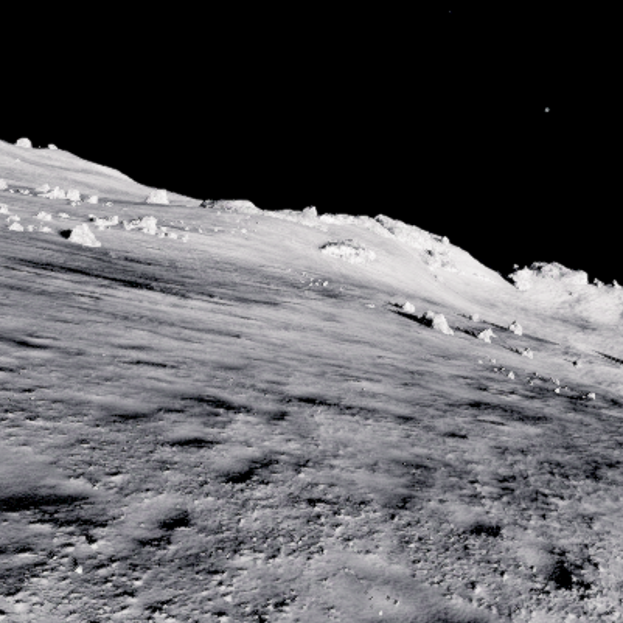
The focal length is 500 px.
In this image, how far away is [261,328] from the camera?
60.1ft

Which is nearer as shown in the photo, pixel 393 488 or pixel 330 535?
pixel 330 535

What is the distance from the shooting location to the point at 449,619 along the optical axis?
488 cm

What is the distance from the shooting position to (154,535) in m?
5.27

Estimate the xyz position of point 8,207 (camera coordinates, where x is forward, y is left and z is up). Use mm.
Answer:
(42225, 23562, 8471)

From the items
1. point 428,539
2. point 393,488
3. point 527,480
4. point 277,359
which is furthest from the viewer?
point 277,359

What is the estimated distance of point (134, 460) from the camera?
261 inches

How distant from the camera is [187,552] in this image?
511 centimetres

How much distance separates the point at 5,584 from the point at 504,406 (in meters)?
13.3

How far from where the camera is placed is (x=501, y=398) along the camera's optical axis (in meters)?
16.0

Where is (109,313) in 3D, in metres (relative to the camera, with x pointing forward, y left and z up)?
(14.80, 5.48, 0.04)

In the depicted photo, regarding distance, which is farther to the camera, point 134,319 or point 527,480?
point 134,319

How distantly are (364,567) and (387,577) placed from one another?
0.25 m

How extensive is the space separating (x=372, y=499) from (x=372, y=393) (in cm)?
572

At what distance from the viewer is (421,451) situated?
367 inches

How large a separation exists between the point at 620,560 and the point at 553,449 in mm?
4822

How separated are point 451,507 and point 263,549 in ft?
10.2

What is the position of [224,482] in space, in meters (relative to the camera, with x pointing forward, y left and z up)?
(6.57, 1.00, -2.05)

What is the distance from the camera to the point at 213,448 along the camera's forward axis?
749cm

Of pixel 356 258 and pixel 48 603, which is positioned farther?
pixel 356 258

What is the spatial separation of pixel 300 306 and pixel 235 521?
23202 millimetres

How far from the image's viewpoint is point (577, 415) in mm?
16337

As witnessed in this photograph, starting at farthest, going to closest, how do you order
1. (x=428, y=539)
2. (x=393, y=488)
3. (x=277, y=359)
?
1. (x=277, y=359)
2. (x=393, y=488)
3. (x=428, y=539)
